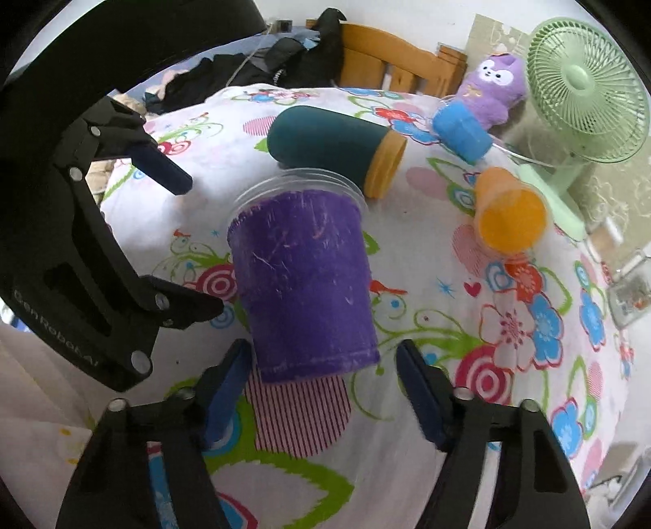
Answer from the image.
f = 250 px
[request] Using a camera-centered coordinate system with x right, y down, z forward, where is the purple cup, in inches?
[reply] -0.4, -0.7, 3.5
[request] What would the coordinates of the purple plush toy be in the camera's reference frame (x right, y down, z forward), in inches?
[reply] 13.1, -13.7, 11.8
